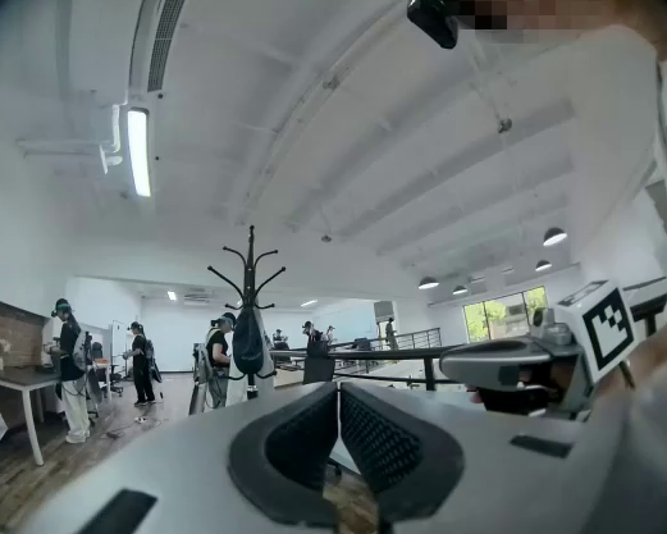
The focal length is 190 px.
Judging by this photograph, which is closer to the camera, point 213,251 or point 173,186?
point 173,186

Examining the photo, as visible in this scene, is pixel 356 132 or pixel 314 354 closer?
pixel 314 354

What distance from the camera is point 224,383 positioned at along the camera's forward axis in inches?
63.95

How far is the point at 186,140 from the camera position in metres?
1.83

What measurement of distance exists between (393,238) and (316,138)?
11.772 ft

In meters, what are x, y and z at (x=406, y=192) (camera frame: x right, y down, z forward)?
(1.411, -1.463, 3.541)

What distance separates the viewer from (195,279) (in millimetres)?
2908

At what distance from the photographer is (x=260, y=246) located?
3840 millimetres

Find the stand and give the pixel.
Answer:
[252, 277]

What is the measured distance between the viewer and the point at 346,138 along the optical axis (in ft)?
7.88

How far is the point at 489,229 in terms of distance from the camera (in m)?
4.34

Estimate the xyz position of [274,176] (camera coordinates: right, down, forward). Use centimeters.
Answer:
(-91.5, -143.4, 283.9)

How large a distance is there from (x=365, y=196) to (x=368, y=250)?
2.33 metres

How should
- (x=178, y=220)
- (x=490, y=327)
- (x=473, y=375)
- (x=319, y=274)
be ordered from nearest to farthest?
1. (x=473, y=375)
2. (x=178, y=220)
3. (x=319, y=274)
4. (x=490, y=327)

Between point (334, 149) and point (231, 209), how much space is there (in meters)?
2.08

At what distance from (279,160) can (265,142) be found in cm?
33.8

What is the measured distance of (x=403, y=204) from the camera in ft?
11.91

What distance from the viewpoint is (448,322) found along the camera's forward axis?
20.325 feet
